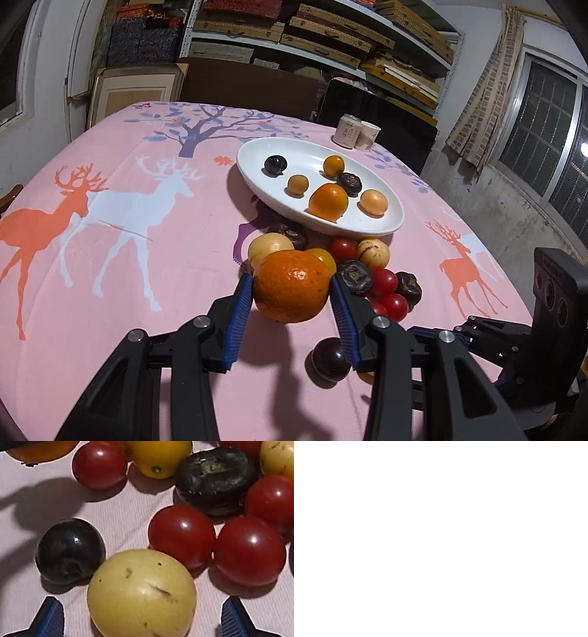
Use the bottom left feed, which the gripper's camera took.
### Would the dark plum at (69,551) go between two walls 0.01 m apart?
No

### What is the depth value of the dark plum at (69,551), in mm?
Approximately 146 mm

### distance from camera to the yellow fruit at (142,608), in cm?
Approximately 11.4 cm

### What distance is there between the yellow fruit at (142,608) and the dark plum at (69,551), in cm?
Approximately 4.9 cm

